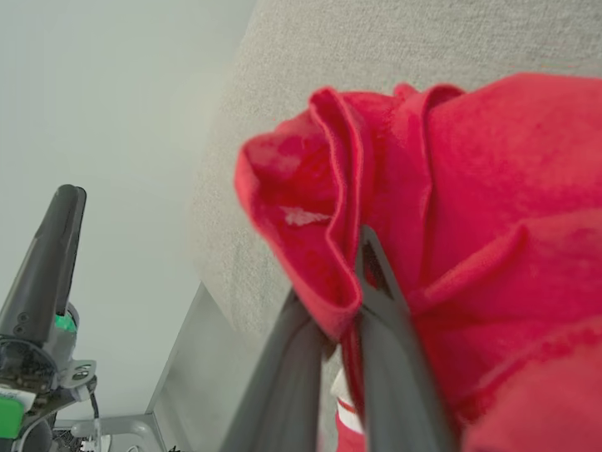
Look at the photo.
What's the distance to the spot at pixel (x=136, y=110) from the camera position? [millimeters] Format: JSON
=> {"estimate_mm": 796}
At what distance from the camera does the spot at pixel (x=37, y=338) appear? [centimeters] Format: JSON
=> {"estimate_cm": 22.7}
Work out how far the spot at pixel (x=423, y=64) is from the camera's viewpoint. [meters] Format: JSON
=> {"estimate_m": 0.216}
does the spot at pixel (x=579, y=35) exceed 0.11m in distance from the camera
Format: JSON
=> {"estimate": true}
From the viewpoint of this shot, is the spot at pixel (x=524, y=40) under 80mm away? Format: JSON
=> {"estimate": false}
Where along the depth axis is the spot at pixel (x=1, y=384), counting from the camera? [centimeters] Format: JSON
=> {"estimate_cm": 21.7}
